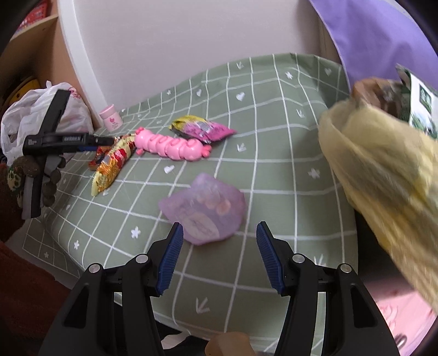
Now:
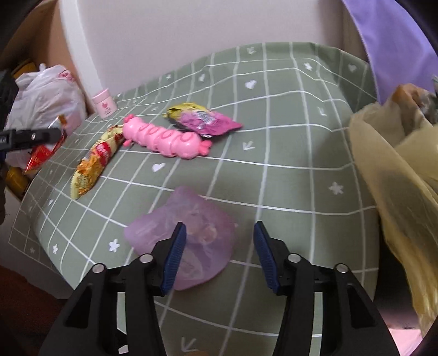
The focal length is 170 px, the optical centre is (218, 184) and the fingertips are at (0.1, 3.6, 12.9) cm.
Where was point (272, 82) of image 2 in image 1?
[258, 93]
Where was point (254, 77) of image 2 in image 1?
[243, 89]
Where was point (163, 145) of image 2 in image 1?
[173, 150]
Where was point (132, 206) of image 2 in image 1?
[149, 201]
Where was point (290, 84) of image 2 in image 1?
[273, 93]
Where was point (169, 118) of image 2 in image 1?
[174, 130]
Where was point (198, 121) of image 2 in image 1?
[199, 130]
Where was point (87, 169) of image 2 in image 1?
[107, 170]
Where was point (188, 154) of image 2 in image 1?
[194, 156]
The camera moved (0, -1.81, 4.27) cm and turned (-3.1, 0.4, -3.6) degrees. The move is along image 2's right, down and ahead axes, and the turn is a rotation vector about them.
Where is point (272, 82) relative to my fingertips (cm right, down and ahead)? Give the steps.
Match in image 1: (258, 93)
Lens distortion: too large to triangulate
Depth ≈ 19.1 cm
Right of the camera ≈ 7.3 cm
Down from the camera ≈ -13.7 cm
Offset = (right, down, depth) - fingertips = (7.3, -13.7, 19.1) - (0.1, 3.6, 12.9) = (7.2, -17.3, 6.2) cm
Is that point where the fingertips would close? no
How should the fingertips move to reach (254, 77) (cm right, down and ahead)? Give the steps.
Match in image 1: (243, 89)
Lens distortion: too large to triangulate
Depth ≈ 20.6 cm
Right of the camera ≈ 5.2 cm
Down from the camera ≈ -15.4 cm
Offset = (right, down, depth) - fingertips = (5.2, -15.4, 20.6) - (0.1, 3.6, 12.9) = (5.1, -19.0, 7.7) cm
Is that point where the fingertips would close? no
